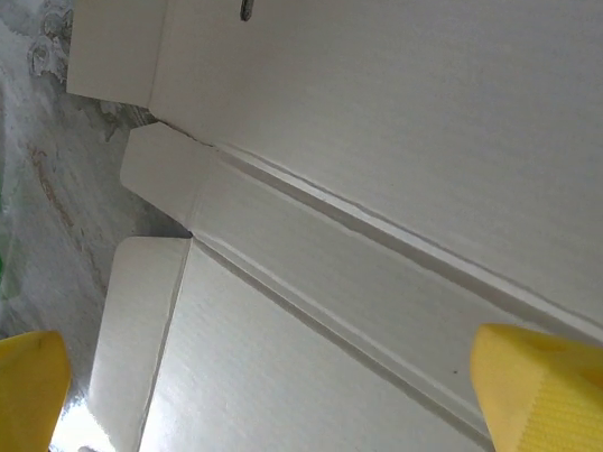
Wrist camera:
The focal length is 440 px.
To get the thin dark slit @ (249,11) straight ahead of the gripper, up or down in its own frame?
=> up
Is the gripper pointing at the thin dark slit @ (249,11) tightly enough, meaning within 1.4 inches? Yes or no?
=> no
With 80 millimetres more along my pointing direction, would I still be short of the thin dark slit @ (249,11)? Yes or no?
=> yes
